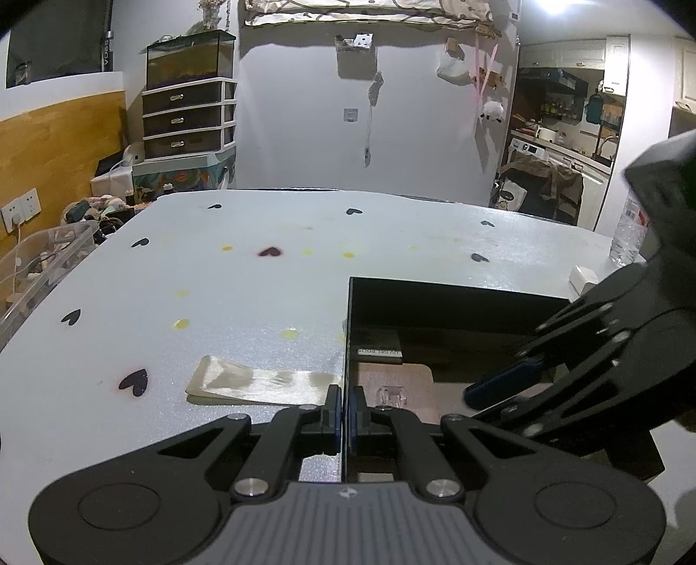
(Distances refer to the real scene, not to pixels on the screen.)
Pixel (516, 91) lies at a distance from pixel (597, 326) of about 3813 millimetres.
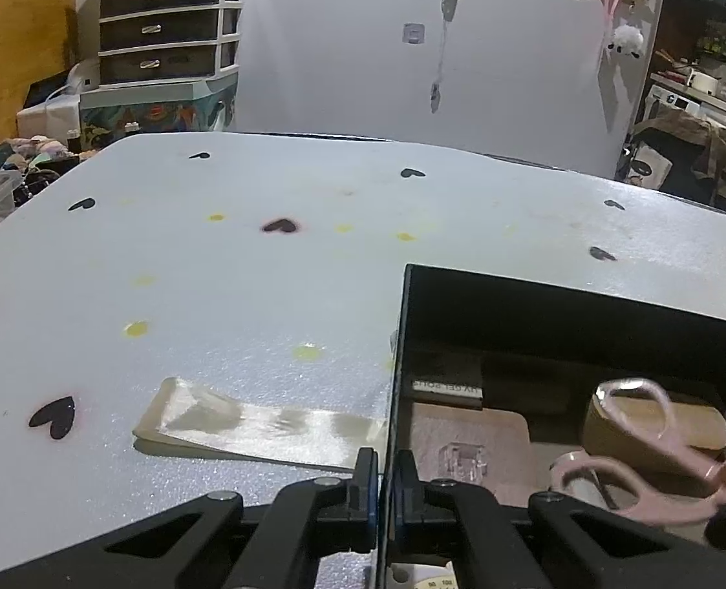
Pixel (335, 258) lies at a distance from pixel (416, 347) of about 140 millimetres.
